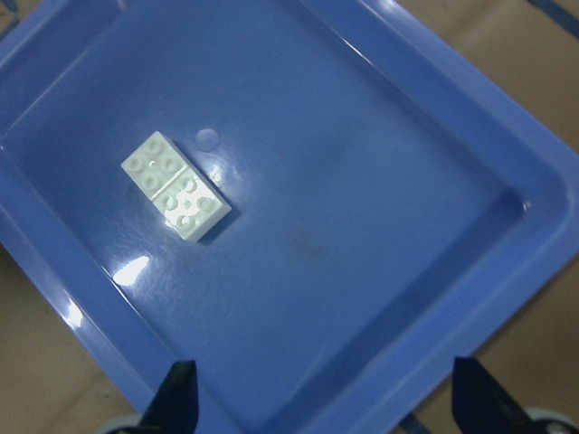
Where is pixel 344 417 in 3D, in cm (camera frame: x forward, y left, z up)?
(22.6, -2.7, -11.0)

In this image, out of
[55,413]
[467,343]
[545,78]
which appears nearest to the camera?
[467,343]

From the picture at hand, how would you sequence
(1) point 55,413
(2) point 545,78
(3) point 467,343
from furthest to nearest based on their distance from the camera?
(1) point 55,413 → (2) point 545,78 → (3) point 467,343

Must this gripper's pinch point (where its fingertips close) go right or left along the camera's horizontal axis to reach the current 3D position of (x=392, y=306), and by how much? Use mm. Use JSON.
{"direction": "right", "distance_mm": 46}

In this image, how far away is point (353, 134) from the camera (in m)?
0.260

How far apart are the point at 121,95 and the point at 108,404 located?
0.672ft

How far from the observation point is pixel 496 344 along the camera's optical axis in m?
0.235

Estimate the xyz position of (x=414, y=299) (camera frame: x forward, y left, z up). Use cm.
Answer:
(24.3, -7.0, -5.0)

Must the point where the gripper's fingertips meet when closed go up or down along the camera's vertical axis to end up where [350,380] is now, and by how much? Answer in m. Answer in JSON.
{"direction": "down", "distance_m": 0.036}

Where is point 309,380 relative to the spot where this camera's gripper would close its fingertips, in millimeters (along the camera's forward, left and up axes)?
(88, 2, -38)

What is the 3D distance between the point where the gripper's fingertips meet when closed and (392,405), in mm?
75

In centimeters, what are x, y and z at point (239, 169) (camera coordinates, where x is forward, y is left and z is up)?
(26.9, 3.6, 2.9)

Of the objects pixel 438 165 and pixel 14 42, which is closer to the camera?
pixel 438 165

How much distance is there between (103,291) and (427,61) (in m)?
0.237

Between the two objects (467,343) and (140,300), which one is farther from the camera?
(140,300)

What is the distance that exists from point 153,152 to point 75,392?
0.539 ft

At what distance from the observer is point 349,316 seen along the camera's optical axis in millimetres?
248

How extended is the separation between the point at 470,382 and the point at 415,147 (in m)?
0.155

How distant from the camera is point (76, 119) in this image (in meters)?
0.291

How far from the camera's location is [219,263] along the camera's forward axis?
0.865 feet

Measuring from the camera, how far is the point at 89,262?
0.902ft

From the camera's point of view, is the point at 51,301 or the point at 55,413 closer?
the point at 51,301

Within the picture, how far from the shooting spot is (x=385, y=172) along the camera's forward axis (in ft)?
0.834

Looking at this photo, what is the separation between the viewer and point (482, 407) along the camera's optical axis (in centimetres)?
12.2

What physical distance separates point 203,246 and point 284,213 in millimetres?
56

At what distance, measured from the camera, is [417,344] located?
0.227 metres

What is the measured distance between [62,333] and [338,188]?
205 mm
